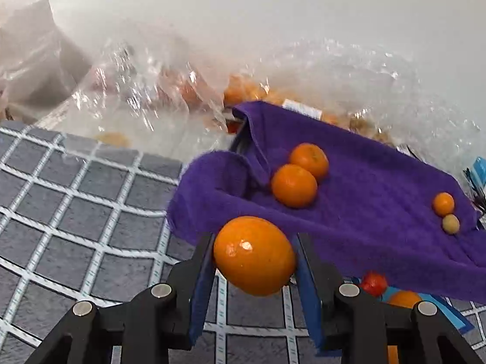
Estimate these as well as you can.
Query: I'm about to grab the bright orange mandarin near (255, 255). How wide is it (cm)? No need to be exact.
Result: approximately 3 centimetres
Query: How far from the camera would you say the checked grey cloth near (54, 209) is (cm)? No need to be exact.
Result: approximately 15 centimetres
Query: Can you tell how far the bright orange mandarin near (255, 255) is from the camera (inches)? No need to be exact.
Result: approximately 4 inches
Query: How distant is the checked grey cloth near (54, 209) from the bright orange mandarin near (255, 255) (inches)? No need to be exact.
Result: approximately 6 inches
